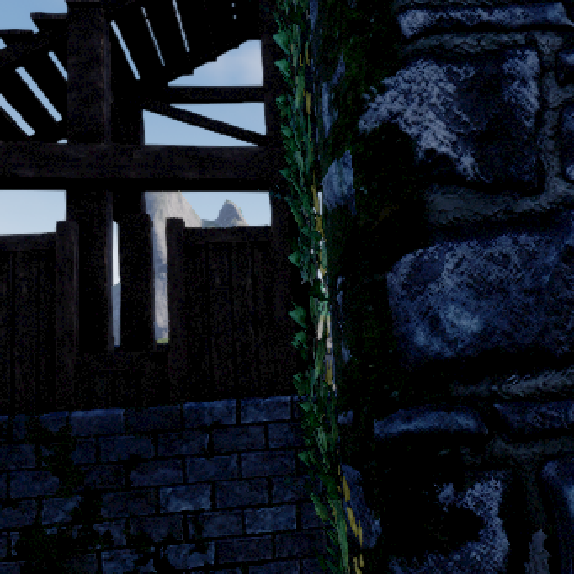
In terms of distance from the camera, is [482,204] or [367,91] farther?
[367,91]

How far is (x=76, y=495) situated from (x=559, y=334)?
3.29 m

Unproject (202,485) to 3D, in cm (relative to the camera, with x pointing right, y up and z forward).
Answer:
(-57, -138, 370)

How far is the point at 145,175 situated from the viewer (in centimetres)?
570

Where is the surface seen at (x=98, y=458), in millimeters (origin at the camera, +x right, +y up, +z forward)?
(-1265, -1186, 3746)

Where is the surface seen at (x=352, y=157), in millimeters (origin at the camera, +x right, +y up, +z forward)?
(258, 482, 2066)

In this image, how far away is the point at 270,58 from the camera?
6.16 meters

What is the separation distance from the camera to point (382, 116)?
2038mm

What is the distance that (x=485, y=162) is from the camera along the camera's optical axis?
1895 mm

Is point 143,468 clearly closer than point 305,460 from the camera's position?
No

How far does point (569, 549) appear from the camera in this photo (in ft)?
5.19

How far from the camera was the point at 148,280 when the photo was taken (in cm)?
701

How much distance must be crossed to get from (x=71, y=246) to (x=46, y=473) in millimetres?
2100

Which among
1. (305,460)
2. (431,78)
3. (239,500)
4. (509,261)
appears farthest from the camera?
(239,500)

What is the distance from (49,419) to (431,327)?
3006 mm

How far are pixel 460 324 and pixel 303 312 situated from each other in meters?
1.23

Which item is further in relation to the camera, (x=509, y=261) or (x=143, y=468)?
(x=143, y=468)

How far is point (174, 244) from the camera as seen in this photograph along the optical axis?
506cm

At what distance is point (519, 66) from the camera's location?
1.97 meters

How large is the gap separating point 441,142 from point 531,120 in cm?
34

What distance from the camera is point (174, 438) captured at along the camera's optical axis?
377 cm

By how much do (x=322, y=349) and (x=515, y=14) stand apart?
1.51 m

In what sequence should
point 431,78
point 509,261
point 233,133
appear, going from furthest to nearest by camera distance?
1. point 233,133
2. point 431,78
3. point 509,261
